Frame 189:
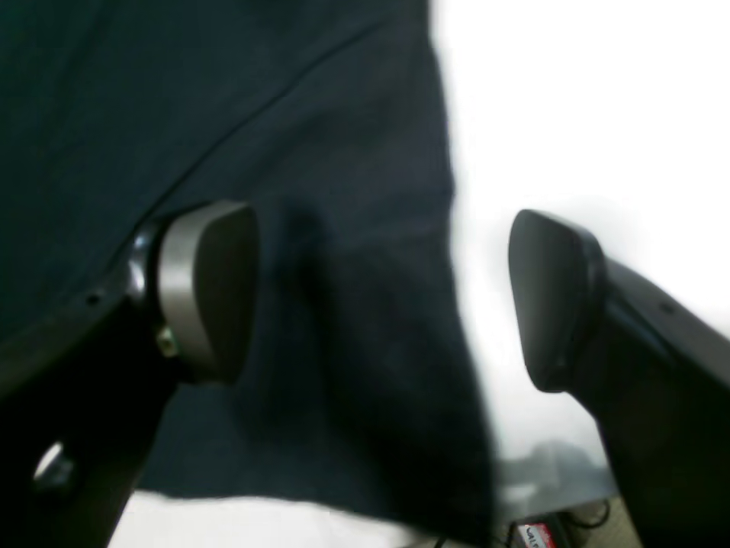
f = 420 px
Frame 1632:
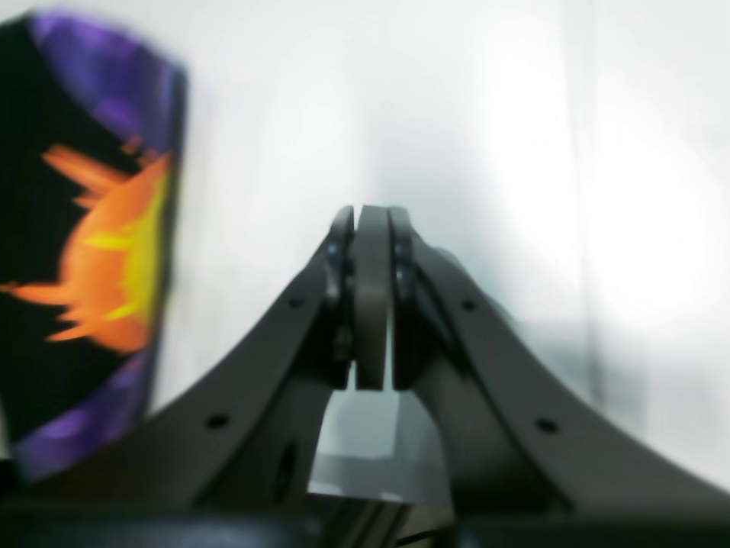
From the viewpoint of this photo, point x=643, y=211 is 146 millimeters away.
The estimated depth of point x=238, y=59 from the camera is 198 millimeters.
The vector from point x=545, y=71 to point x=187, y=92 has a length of 167 millimeters.
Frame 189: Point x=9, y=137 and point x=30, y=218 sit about 45 millimeters from each other.
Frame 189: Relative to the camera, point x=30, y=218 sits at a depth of 225 millimeters.
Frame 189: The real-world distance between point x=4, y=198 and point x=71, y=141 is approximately 51 millimeters.
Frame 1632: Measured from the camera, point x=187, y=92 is 211 millimeters away.
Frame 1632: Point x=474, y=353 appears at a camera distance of 70 millimeters.
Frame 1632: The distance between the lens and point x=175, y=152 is 217 millimeters.
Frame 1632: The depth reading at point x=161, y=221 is 221 millimeters.
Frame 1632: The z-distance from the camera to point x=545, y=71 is 152 millimeters.
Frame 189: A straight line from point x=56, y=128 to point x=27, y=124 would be 18 millimeters long.
